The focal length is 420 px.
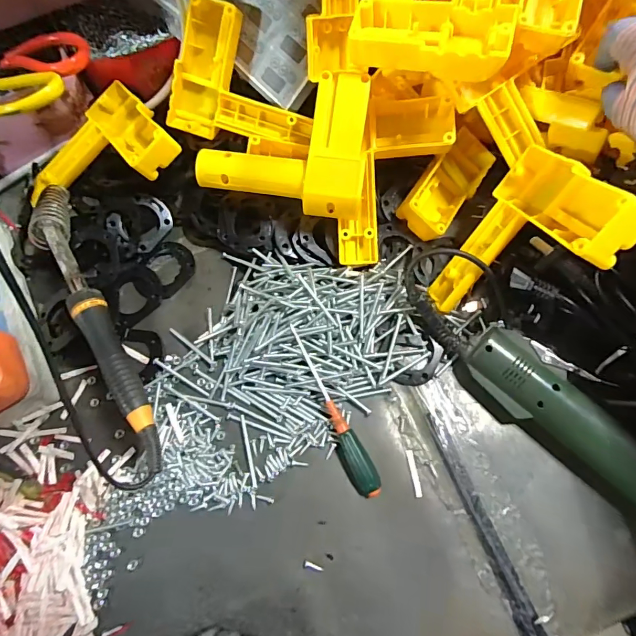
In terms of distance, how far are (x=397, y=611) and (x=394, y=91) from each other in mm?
429

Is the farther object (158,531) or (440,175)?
(440,175)

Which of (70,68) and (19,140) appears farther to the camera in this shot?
(19,140)

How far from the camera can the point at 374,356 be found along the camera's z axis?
1.179 ft

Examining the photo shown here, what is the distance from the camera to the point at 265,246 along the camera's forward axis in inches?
15.47

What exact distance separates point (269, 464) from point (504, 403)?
0.630 feet

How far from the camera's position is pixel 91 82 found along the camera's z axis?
40.9 cm

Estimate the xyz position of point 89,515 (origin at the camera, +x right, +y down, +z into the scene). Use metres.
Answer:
(-0.175, 0.150, 0.329)

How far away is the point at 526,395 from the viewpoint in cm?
32.8

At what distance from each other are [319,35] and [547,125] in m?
0.206

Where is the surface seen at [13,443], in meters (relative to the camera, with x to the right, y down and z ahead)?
(-0.249, 0.101, 0.346)

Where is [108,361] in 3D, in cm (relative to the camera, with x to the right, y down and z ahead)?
(-14.7, 2.9, 29.3)

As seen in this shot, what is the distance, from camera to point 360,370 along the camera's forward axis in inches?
13.94

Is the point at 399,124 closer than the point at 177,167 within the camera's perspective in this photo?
Yes

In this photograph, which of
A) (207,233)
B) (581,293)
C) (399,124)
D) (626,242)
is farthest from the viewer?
(207,233)

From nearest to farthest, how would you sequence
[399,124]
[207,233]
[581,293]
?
[581,293]
[399,124]
[207,233]

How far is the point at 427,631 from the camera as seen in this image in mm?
310

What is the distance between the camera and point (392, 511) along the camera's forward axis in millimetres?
332

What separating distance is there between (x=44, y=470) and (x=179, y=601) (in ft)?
0.484

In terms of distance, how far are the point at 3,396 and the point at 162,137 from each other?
0.244 m

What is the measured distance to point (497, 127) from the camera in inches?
13.33

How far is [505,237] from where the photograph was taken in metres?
0.320

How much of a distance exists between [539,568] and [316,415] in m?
0.195
